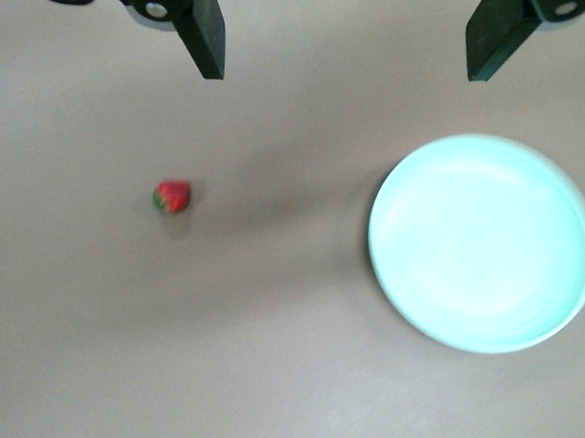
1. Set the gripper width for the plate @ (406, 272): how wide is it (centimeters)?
Just about 19.8 cm.
